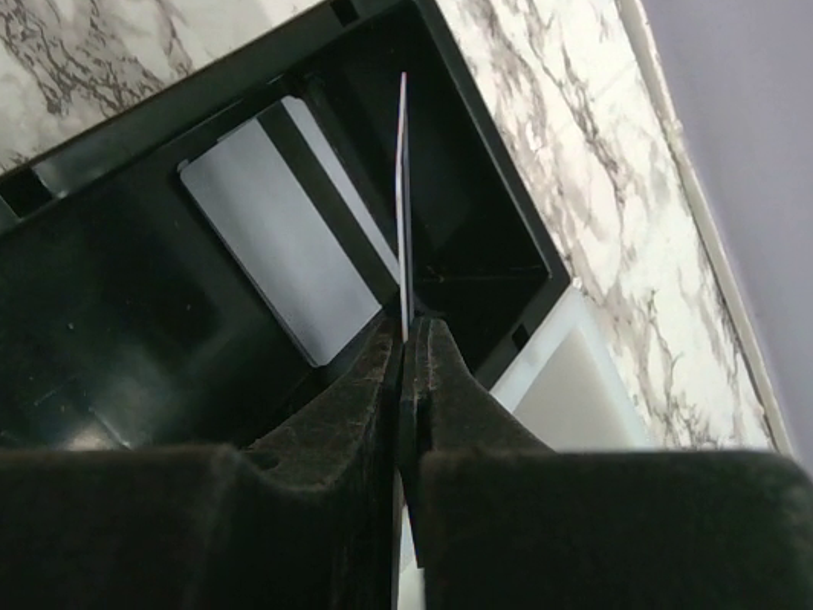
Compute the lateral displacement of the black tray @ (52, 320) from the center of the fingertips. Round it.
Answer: About 0.10 meters left.
